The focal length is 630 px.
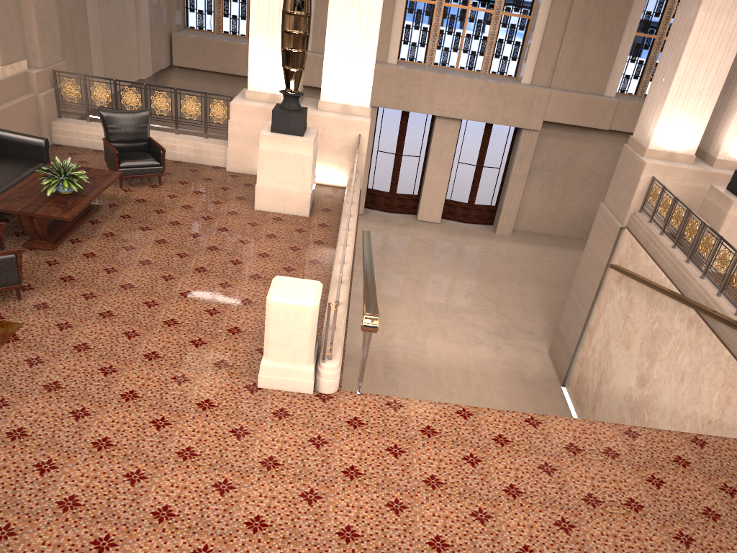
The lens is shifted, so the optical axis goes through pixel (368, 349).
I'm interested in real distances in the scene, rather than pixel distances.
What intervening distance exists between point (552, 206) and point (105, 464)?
15079 millimetres

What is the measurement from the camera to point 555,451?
16.0 feet

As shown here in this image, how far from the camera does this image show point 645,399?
8209 mm

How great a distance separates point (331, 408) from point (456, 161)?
1272 centimetres

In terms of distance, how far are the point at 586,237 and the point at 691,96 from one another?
28.6 ft

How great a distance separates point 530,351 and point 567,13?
26.3 ft

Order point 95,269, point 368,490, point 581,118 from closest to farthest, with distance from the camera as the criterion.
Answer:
1. point 368,490
2. point 95,269
3. point 581,118

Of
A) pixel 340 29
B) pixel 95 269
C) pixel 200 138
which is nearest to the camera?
pixel 95 269

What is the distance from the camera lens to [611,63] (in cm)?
1468

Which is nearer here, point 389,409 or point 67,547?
point 67,547

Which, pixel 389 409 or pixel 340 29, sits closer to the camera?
pixel 389 409

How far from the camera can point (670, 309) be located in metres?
7.88

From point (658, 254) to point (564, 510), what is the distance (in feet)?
17.5

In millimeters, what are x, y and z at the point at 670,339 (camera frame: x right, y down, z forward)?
(3711, -121, 7794)

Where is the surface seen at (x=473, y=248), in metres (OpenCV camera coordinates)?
(2.62, -2.49, 15.73)

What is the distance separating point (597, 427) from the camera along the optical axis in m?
5.20

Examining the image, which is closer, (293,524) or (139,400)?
(293,524)

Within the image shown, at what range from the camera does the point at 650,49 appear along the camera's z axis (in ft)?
49.5

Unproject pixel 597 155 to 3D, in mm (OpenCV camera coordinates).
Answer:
(5836, -4923, 16145)

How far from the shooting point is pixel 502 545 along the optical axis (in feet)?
13.2

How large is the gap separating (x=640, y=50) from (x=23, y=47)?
43.6 feet

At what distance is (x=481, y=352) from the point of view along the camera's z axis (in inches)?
459

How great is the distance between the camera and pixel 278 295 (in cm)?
467
